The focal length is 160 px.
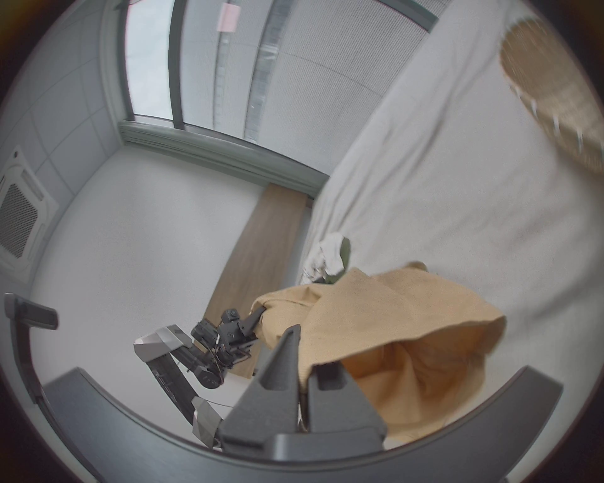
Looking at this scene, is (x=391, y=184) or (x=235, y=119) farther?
(x=235, y=119)

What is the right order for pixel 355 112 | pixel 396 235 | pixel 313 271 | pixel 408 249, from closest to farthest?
pixel 408 249
pixel 396 235
pixel 313 271
pixel 355 112

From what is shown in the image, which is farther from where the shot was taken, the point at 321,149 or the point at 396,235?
the point at 321,149

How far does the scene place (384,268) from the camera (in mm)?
354

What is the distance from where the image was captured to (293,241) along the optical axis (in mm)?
1247

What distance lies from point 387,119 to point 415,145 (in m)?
0.361

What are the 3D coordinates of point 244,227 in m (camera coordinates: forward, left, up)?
(1.199, 0.430, 0.111)

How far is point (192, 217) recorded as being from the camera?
1.156 meters

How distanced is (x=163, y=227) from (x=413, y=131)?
1.587m

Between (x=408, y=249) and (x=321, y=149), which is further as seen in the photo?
(x=321, y=149)

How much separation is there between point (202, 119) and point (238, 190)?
80.7cm

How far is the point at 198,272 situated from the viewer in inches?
39.31

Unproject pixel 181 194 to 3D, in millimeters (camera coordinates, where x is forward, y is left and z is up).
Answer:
(1201, 1054, 414)

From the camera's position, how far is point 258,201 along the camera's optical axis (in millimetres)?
1405

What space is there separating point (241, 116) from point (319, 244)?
128.3 cm

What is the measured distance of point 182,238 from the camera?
106.2cm

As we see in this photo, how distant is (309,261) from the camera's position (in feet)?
2.323

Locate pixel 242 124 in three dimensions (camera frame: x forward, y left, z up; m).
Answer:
(1.170, 0.510, 1.017)

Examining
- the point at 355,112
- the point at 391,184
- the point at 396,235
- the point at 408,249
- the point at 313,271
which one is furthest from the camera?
the point at 355,112

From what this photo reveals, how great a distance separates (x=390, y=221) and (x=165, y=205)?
62.39 inches

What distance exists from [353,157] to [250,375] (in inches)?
55.41

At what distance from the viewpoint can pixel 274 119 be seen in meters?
1.077

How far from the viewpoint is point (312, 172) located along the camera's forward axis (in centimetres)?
132.1
